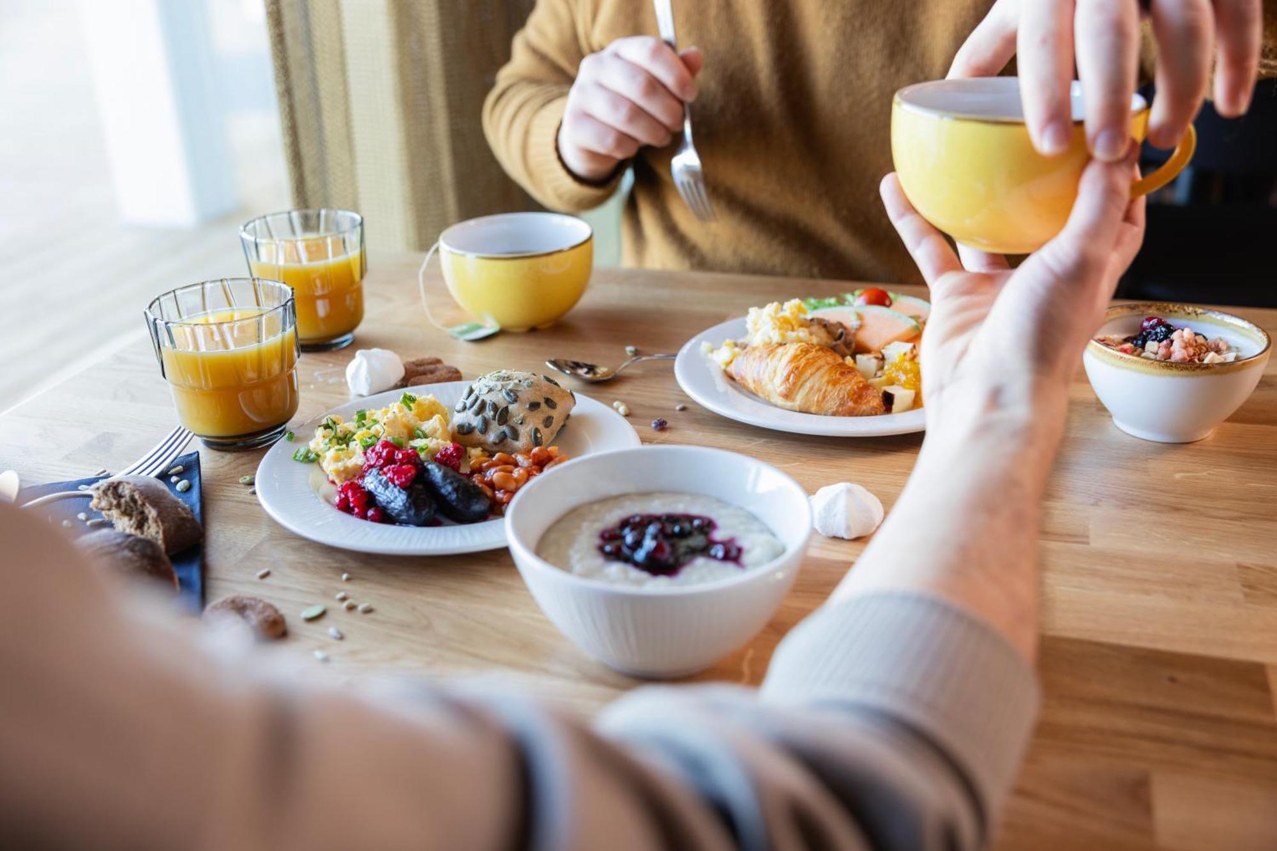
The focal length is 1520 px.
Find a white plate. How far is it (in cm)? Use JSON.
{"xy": [388, 538], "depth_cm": 84.1}
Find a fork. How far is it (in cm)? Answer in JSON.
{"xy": [136, 466], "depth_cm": 94.8}
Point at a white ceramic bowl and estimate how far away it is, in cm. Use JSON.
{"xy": [661, 610], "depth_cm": 70.0}
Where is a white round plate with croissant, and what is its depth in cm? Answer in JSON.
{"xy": [815, 366], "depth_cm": 100.6}
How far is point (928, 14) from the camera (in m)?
1.307
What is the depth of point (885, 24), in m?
1.320
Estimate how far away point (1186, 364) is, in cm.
92.4
